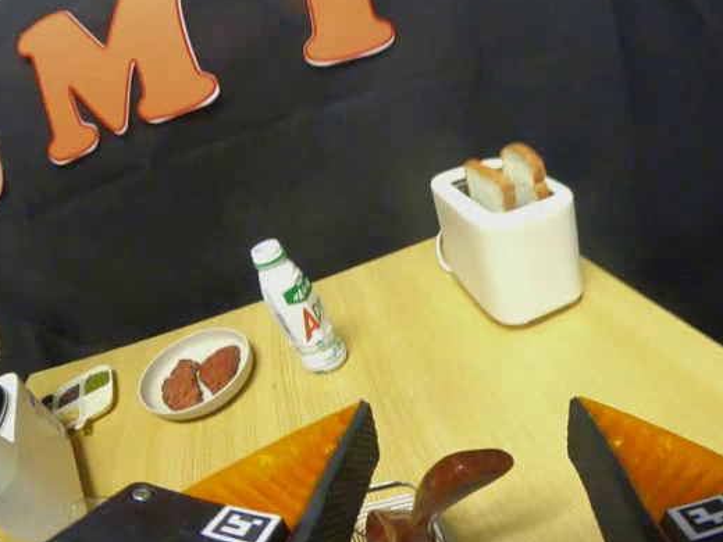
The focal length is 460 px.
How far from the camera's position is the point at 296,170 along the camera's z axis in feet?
2.537

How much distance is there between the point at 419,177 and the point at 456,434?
1.828 ft

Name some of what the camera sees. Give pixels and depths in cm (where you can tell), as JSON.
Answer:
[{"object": "small tray", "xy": [84, 393]}, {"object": "plate", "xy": [196, 374], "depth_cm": 64.9}, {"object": "white toaster", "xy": [510, 250], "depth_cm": 44.2}, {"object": "desk", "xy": [680, 370], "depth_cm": 34.7}, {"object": "wooden spoon", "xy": [437, 509]}, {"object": "upright white bottle", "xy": [299, 307], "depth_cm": 51.7}]

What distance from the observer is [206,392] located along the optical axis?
0.596 meters

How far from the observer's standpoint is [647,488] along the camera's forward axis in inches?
3.12

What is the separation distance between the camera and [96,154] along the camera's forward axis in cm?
69.7

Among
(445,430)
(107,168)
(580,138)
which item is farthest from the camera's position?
(580,138)

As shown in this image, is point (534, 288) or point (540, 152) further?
point (540, 152)

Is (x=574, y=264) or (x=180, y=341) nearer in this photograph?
(x=574, y=264)

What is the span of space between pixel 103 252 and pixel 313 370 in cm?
54.2

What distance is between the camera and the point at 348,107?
728mm

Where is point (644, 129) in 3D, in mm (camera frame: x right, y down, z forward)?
(556, -312, 714)

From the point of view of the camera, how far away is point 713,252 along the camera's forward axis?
667mm

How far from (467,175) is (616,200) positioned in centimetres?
58.3

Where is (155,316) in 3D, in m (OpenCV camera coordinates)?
(-0.448, 0.121, 0.884)

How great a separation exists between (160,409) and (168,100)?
1.826ft

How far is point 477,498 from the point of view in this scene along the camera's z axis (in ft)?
1.099

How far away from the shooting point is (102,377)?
712mm
